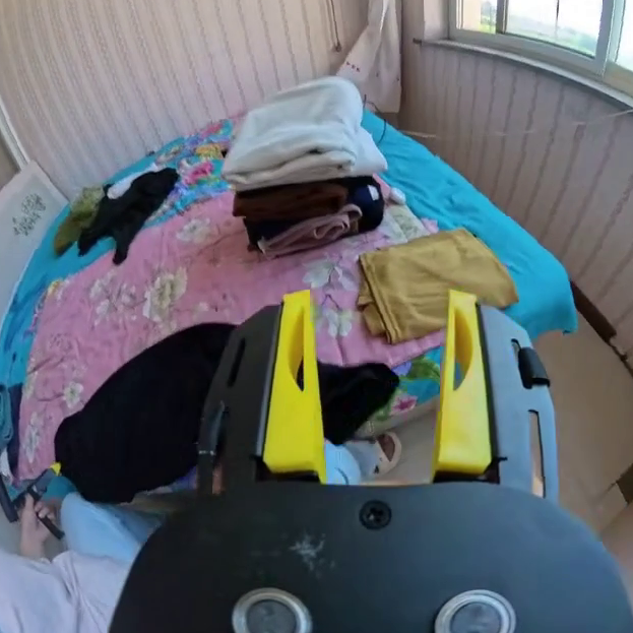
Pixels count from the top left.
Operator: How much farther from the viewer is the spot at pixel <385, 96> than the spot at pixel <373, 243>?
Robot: ~88.0 centimetres
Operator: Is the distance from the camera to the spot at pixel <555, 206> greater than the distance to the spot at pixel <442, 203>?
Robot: Yes
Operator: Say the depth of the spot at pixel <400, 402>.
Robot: ~54.2 centimetres
